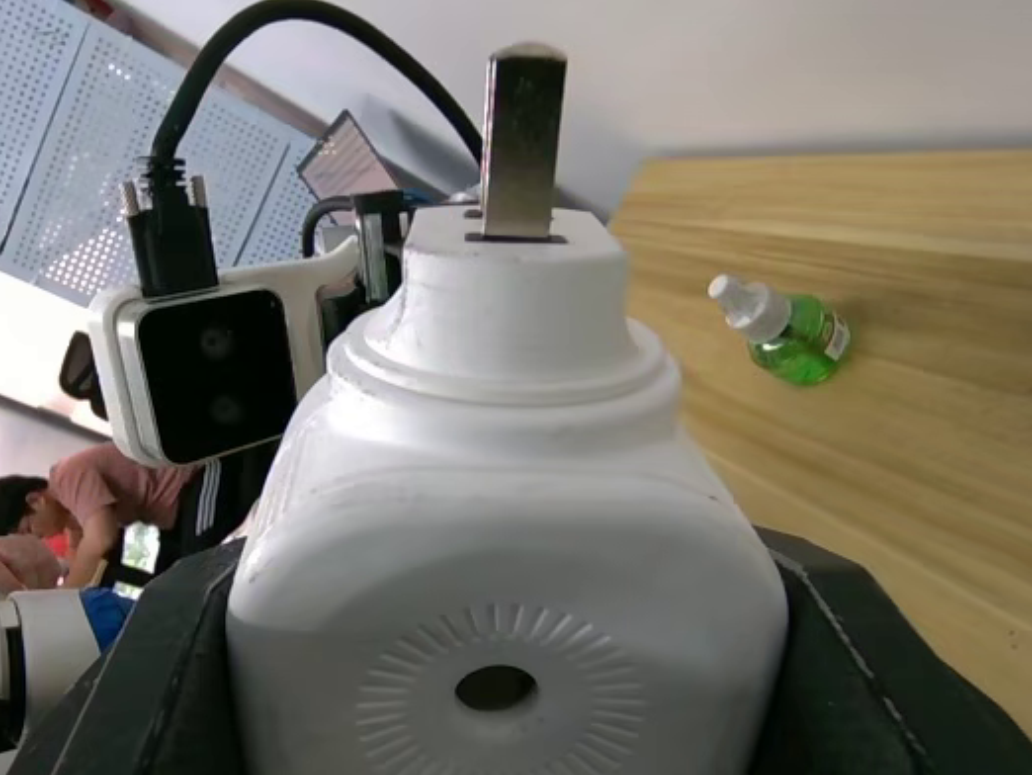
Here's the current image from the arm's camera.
[request] If the metal prong tows the green liquid bottle seen at (x=797, y=339) behind it, which way is the pair heading in the image, left or right?
[reply] left
[request] Does nudging the metal prong toward the left edge of the picture mean closing in on the green liquid bottle seen at (x=797, y=339) sideways?
[reply] no
[request] If a lidar swept both from the same distance, which of the metal prong or the green liquid bottle seen at (x=797, y=339) would it hit with fewer beams?
[reply] the metal prong
[request] If a sorter got both items wrong, which would it have put in the 'large' bin: the metal prong or the green liquid bottle seen at (x=797, y=339)?
[reply] the metal prong
